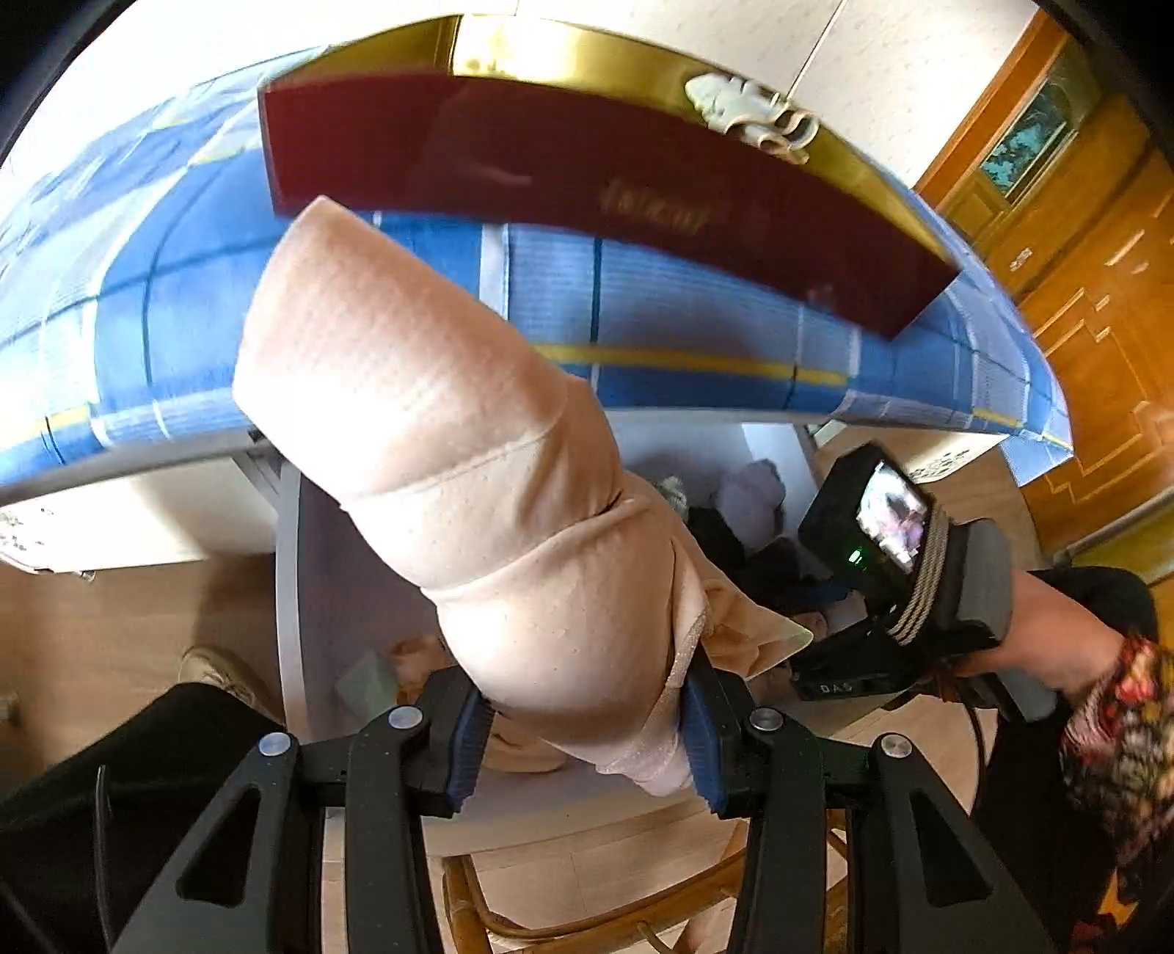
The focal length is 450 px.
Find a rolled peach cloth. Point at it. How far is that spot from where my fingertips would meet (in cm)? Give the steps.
Where the fingertips would meet: at (581, 623), depth ≈ 13.1 cm
Rolled peach cloth: at (469, 470), depth ≈ 6.7 cm
Forward = object depth − fingertip depth = 6.7 − 13.1 = -6.4 cm
Right of the fingertips ≈ -1.7 cm
Down from the fingertips ≈ -4.0 cm
Distance = √(forward² + right² + down²) = √((-6.4)² + (-1.7)² + (-4.0)²) = 7.7 cm
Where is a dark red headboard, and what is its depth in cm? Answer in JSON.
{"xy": [587, 191], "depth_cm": 11.1}
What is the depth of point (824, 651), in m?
0.192
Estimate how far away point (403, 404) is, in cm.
6.2
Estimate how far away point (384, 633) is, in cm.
30.5
